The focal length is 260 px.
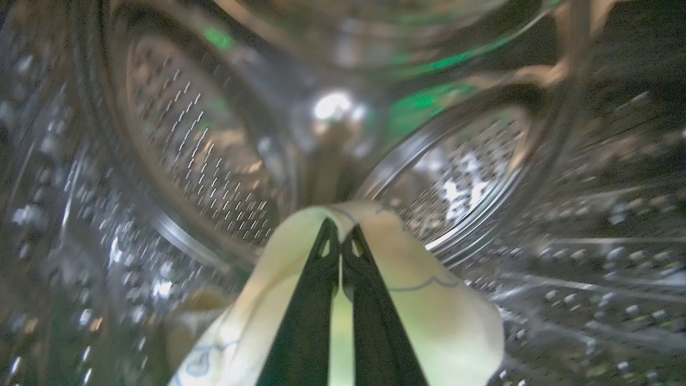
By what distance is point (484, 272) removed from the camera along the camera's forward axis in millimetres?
288
